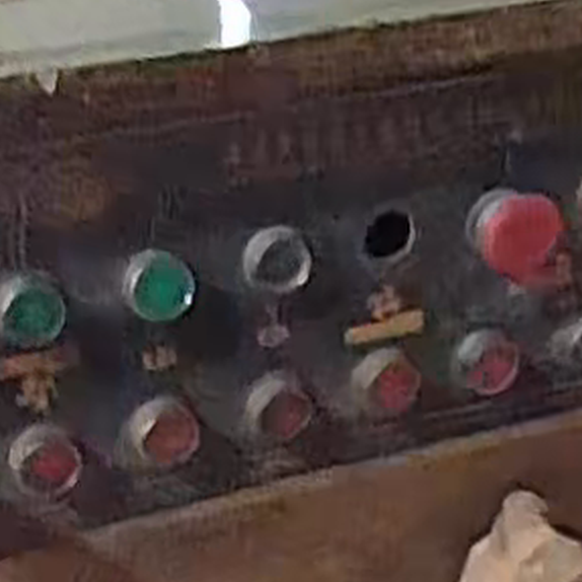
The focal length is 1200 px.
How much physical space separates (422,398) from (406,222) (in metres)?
0.092

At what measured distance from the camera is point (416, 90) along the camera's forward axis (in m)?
0.509

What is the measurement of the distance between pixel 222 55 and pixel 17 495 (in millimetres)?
210

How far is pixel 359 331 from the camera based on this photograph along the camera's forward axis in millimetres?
563

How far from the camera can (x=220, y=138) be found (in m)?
0.483

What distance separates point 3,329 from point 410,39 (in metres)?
0.197

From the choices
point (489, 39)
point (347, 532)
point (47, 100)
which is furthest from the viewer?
point (347, 532)

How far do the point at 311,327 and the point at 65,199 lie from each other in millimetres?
142

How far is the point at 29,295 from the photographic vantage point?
18.40 inches

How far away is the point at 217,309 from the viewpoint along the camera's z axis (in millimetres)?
523

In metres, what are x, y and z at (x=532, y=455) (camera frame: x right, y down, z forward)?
(0.126, 0.087, 0.645)

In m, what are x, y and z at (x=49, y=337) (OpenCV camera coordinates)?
(-0.099, 0.019, 0.482)

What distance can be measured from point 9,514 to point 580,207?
0.302 metres

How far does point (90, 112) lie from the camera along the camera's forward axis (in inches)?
17.15

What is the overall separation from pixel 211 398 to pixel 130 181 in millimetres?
114

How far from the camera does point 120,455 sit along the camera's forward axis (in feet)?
1.727

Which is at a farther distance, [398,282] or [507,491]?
[507,491]

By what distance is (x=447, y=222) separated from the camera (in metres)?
0.561

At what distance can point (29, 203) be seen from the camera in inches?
17.85

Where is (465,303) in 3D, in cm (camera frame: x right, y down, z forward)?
(8.2, 0.6, 58.3)

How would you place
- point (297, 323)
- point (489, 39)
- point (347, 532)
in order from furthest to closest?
point (347, 532), point (297, 323), point (489, 39)

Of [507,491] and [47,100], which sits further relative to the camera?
[507,491]

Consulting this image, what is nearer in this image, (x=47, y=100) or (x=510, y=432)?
(x=47, y=100)
